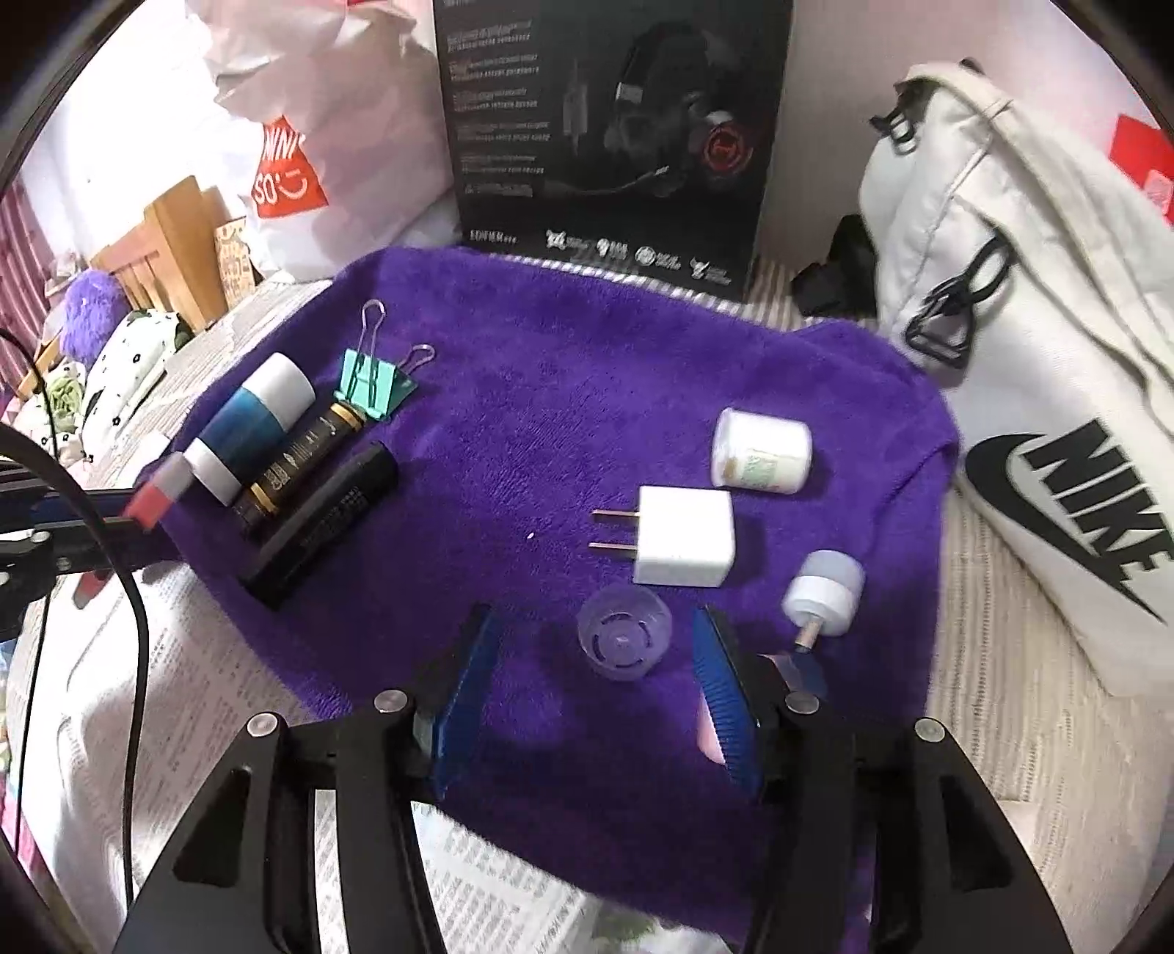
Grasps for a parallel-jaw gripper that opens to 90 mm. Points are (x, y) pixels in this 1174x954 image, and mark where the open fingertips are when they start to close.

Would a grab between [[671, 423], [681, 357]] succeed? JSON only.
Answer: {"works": false, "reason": "misses"}

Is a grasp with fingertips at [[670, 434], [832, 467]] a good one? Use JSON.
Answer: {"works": true}

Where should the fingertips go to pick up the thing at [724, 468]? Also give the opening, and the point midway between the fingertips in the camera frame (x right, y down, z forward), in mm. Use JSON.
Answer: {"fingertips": [[659, 451], [841, 478]], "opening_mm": 77, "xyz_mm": [62, -14, 169]}

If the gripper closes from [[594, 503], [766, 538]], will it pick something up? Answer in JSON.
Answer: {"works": true}

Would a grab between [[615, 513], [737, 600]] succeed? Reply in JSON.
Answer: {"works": true}

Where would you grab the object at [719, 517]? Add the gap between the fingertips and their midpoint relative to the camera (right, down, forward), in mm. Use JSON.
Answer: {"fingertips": [[599, 560], [751, 561]], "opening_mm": 52, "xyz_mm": [27, 20, 147]}

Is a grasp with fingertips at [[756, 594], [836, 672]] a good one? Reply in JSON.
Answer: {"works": true}

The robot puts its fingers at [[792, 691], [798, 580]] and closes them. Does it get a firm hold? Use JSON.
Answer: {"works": false, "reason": "too_narrow"}

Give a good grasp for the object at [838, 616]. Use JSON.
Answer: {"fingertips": [[729, 712], [860, 553]]}

